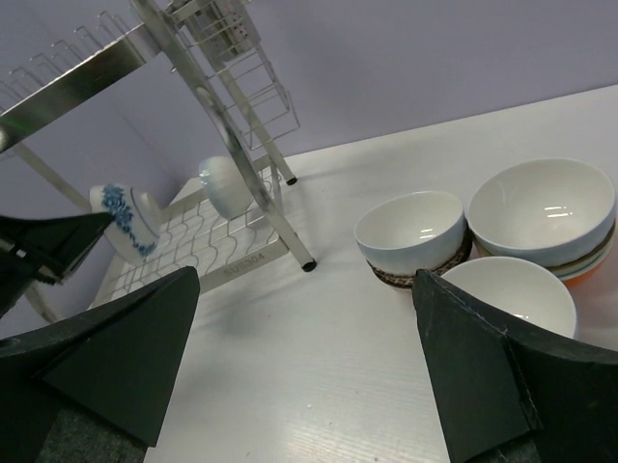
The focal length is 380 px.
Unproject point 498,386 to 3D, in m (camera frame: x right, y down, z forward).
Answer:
(0.038, 0.032, 0.078)

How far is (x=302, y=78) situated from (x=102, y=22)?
0.415 metres

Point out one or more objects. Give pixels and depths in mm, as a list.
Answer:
- dish rack (246, 267): 558 mm

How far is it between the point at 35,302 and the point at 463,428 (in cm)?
65.8

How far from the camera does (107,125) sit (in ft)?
3.069

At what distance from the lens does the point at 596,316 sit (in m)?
0.349

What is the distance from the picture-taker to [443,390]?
11.2 cm

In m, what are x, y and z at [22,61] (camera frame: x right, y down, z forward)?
(-0.620, -0.356, 0.793)

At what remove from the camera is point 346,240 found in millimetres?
583

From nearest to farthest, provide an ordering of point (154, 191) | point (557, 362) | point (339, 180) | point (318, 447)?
point (557, 362) < point (318, 447) < point (339, 180) < point (154, 191)

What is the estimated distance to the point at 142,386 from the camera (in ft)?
0.341

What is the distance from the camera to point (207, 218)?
33.09 inches

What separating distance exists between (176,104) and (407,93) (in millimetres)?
538

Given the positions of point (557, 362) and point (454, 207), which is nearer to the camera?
point (557, 362)

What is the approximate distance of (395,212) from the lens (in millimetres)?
448

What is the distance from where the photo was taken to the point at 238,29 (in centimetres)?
55.1

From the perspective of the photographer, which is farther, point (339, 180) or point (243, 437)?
point (339, 180)

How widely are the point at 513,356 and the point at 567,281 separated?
0.320 metres
